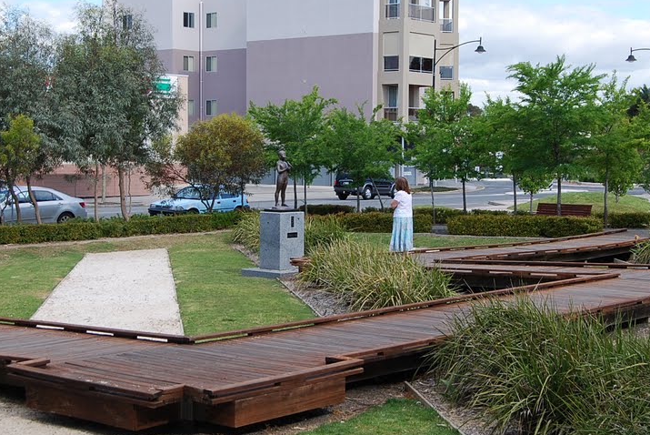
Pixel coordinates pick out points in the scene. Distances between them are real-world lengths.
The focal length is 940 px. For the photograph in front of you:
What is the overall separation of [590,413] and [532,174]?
20575 millimetres

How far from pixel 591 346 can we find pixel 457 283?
8.06 metres

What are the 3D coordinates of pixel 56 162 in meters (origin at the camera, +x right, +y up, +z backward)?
(-7.39, 1.51, -25.78)

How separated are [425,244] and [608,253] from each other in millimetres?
5034

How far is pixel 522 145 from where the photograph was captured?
27068 millimetres

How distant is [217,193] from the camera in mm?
30885

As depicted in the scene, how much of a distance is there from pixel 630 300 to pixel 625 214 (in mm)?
16969

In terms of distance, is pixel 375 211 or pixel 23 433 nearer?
pixel 23 433

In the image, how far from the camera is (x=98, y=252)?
23.2m

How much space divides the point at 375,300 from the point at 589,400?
21.8 ft

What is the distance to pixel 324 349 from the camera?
9219 mm

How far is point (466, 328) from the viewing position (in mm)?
9256

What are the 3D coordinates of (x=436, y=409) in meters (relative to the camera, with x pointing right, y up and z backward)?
(1.00, -1.71, -8.33)

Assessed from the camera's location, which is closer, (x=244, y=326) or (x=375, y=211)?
(x=244, y=326)

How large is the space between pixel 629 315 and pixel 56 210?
72.6 feet

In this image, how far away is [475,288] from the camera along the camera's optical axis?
15784mm

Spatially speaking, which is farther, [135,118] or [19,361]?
[135,118]

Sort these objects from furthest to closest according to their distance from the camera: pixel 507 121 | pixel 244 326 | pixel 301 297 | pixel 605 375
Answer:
pixel 507 121, pixel 301 297, pixel 244 326, pixel 605 375

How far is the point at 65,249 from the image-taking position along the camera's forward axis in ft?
76.1

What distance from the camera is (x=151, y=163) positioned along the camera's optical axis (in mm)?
28934

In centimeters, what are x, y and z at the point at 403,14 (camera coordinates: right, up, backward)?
(481, 1249, -5804)

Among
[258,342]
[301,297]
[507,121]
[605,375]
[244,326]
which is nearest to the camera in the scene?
[605,375]

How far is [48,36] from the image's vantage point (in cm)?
2520
